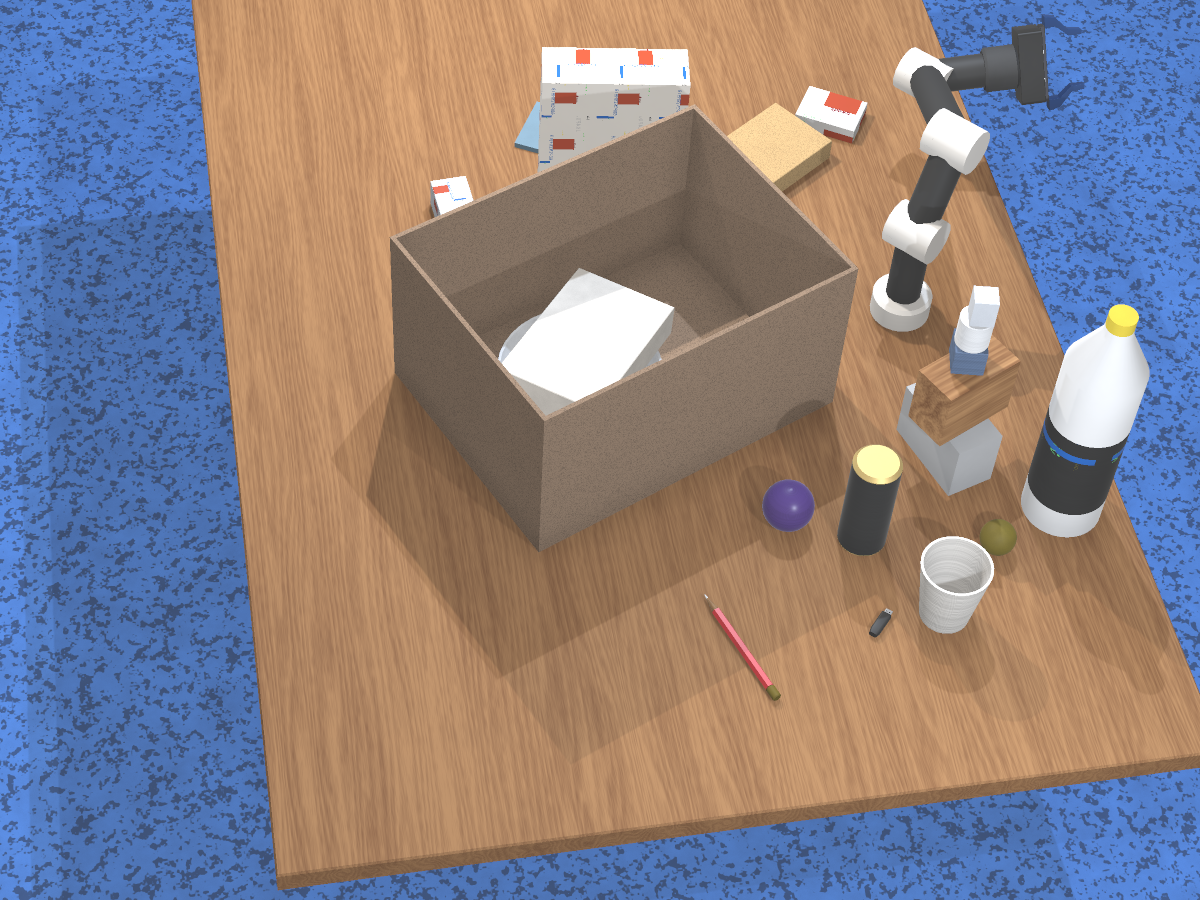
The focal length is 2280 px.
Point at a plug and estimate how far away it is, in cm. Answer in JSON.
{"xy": [880, 623], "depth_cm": 239.6}
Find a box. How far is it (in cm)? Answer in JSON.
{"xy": [587, 341], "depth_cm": 251.8}
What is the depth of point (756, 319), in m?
2.377
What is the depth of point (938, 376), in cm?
242.7
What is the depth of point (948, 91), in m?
2.649
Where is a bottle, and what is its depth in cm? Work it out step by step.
Position in the image: (1086, 427)
Edges: (1049, 406), (1129, 433)
Size in the image = √((1129 - 1049)² + (433 - 406)²) = 84 px
Actual size ≈ 8.6 cm
Distance = focal length · actual size / size in the image = 2280 · 8.6 / 84 = 233.4 cm
